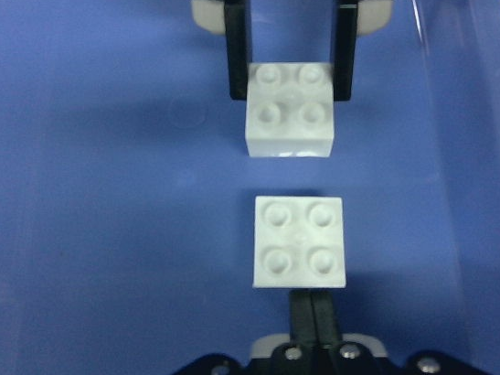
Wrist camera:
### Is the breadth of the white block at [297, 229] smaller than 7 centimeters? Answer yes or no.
yes

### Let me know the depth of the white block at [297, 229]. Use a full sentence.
The white block at [297, 229] appears at a camera distance of 0.15 meters.

